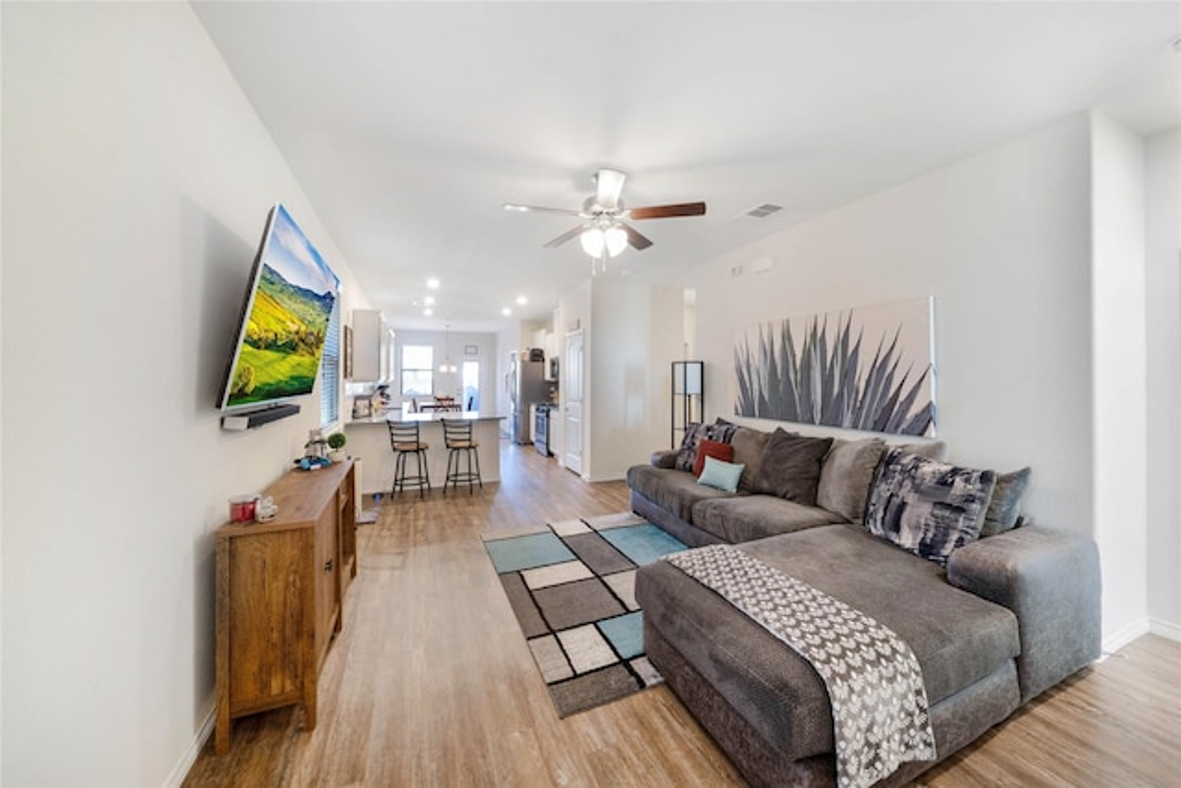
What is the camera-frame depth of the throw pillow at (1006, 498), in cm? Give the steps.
Opposite edges: (1031, 468), (980, 537)
Actual span across the line of sight ≈ 46.2 cm
Apparent span = √((1031 − 980)² + (537 − 468)²) = 86 px
Focal length ≈ 420 px
Depth = focal length × actual span ÷ apparent span = 420 × 46.2 ÷ 86 = 225.6 cm
